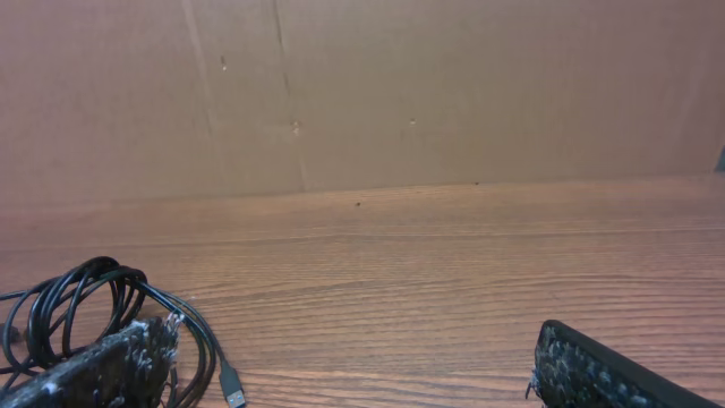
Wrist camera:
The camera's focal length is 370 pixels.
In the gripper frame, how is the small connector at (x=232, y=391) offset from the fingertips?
102 millimetres to the left, 188 millimetres down, 131 millimetres forward.
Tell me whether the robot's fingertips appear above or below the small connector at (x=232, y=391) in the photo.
Above.
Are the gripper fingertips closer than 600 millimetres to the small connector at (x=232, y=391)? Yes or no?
Yes.
